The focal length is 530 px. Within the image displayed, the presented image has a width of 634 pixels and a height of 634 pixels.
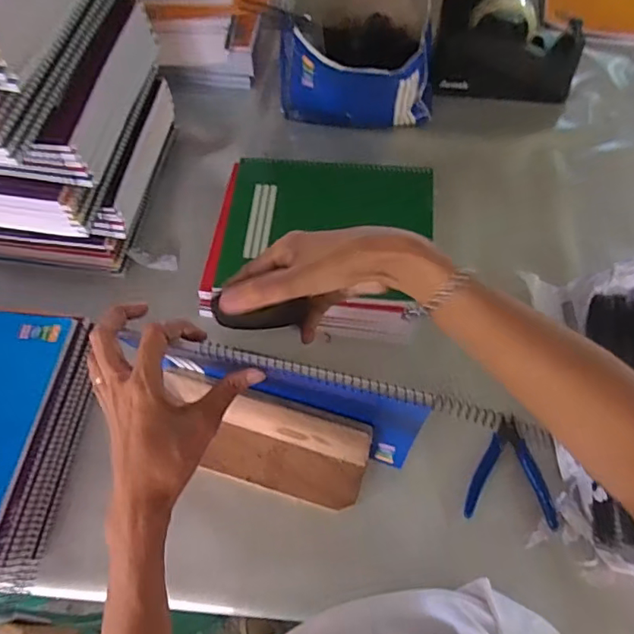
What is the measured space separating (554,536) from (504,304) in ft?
0.951

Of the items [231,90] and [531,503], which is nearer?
[531,503]

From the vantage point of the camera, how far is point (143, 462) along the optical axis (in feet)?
1.161

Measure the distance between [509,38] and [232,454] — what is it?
0.635 meters

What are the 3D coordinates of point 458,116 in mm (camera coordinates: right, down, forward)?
(200, -280, 751)

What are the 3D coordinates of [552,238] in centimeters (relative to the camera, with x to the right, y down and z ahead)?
(29.1, -9.6, 64.8)

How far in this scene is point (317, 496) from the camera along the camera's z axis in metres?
0.522

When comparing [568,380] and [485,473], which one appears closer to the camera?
[568,380]

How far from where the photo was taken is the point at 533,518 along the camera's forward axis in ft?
1.668

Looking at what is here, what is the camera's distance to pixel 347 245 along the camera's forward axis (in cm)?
36.8

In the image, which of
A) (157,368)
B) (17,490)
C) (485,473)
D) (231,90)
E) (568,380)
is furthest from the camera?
(231,90)

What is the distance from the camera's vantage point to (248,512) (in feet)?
1.640

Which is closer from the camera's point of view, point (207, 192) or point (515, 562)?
point (515, 562)

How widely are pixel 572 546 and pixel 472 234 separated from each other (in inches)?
13.83

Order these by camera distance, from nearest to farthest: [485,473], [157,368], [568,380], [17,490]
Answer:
[568,380] → [157,368] → [17,490] → [485,473]

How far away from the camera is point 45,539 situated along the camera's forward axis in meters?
0.510

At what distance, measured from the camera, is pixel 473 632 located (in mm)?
392

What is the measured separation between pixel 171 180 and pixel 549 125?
0.526 metres

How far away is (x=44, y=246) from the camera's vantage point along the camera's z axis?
2.001ft

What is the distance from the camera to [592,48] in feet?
2.701

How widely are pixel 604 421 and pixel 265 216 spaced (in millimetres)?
444

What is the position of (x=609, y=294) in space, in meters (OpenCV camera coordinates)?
(0.339, -0.026, 0.603)

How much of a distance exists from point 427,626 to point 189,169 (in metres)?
0.600
